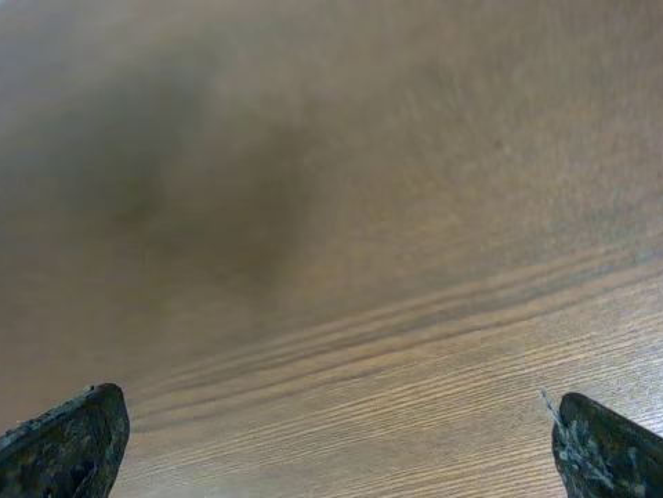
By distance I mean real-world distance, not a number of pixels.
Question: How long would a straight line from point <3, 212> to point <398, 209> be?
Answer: Around 33 cm, point to point.

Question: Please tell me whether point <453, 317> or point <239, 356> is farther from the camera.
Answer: The more distant is point <239, 356>.

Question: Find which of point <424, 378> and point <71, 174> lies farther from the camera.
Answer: Point <71, 174>.

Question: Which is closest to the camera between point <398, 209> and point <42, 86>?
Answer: Point <398, 209> is in front.

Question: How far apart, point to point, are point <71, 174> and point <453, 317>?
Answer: About 31 cm.

